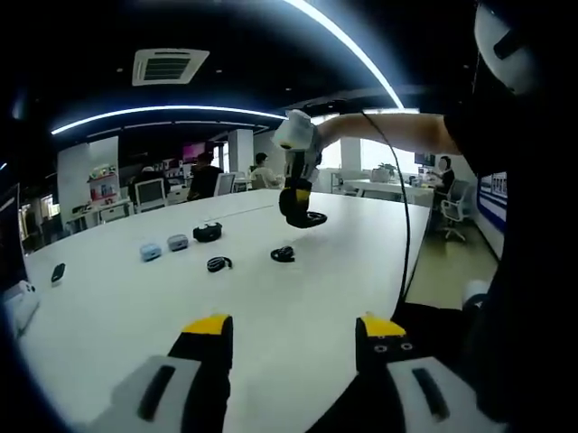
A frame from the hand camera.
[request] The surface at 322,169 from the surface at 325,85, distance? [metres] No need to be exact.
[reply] 2.5 metres.
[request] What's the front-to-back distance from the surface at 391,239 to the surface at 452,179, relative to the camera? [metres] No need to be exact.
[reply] 2.0 metres.
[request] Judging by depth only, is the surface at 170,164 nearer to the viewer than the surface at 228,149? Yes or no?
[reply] Yes.
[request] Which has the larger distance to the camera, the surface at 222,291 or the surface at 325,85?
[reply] The surface at 325,85.
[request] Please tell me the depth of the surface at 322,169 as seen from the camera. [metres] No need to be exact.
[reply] 5.3 metres.
